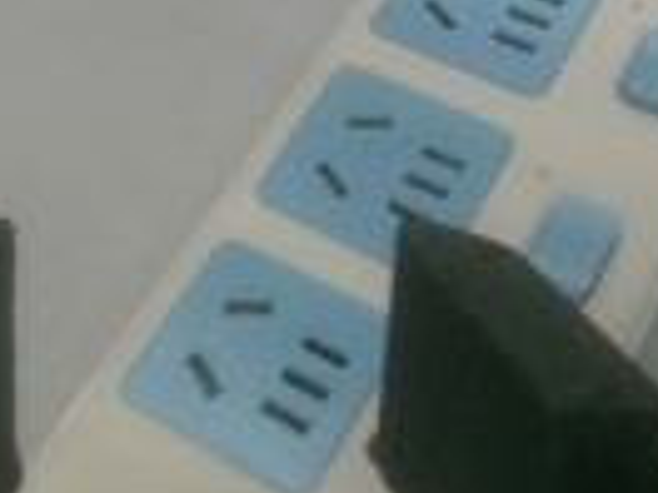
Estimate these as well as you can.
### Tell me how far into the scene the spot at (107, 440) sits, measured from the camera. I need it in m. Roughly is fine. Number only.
0.17

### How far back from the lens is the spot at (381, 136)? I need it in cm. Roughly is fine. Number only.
19

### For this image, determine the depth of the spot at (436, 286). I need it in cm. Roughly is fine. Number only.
9

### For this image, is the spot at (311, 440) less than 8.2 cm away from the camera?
No

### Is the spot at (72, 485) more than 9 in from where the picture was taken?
No

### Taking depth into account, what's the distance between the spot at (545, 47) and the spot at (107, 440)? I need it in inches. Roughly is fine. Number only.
4

